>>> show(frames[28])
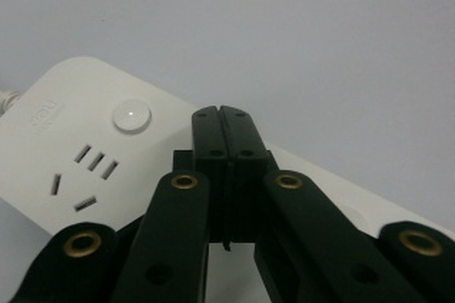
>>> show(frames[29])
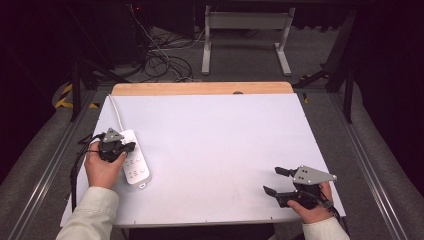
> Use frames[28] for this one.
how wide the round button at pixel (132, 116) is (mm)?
Around 15 mm
